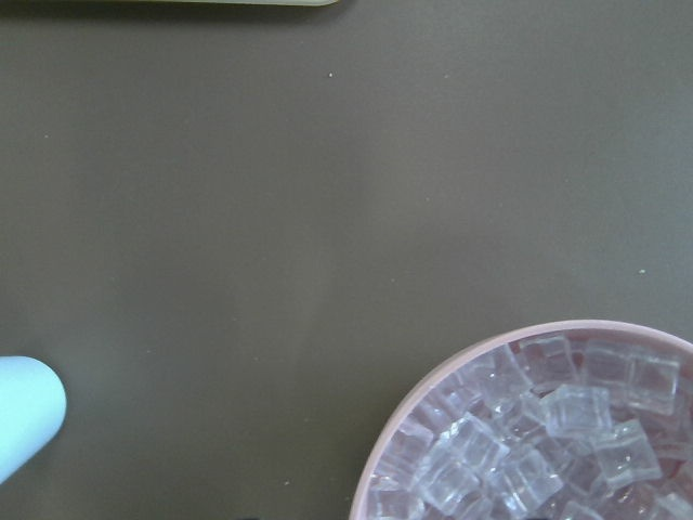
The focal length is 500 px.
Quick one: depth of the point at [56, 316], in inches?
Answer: Somewhere near 11.9 inches.
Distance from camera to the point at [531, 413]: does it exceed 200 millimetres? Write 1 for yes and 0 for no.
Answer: 1
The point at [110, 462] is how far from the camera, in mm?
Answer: The camera is 302 millimetres from the point at [110, 462].
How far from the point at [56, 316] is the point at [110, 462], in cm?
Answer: Around 9.4 centimetres, point to point.
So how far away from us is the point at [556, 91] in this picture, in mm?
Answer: Roughly 306 millimetres.
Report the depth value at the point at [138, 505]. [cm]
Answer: Approximately 30.2 centimetres.
